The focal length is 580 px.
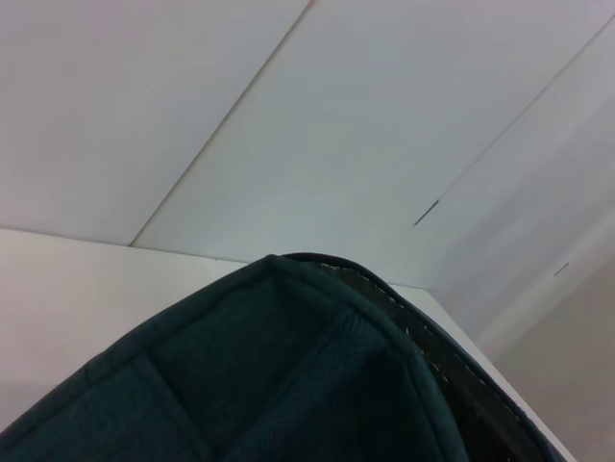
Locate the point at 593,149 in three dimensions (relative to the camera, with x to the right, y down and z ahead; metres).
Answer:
(0.448, -0.129, 0.909)

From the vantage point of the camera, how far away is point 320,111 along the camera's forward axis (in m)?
0.479

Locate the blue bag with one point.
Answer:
[280,376]

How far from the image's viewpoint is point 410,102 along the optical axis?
542 mm

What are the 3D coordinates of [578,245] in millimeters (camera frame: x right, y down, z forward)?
(609, 27, 1304)

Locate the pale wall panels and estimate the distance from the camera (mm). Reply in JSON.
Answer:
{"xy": [289, 115], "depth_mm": 463}

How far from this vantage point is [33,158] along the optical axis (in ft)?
1.189

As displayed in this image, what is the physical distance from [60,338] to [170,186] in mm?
142

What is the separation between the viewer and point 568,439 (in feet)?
5.515

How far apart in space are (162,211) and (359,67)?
0.635ft

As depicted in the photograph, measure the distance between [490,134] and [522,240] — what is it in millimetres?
424

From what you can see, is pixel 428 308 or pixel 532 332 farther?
pixel 532 332

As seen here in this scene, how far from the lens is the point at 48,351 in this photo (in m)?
0.343

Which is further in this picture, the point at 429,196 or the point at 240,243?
the point at 429,196

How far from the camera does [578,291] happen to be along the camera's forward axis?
1.704 metres

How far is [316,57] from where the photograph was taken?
433 mm

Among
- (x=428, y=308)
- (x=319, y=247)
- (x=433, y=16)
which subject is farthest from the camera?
(x=428, y=308)

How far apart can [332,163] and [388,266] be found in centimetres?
29.1

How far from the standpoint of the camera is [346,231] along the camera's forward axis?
2.153ft
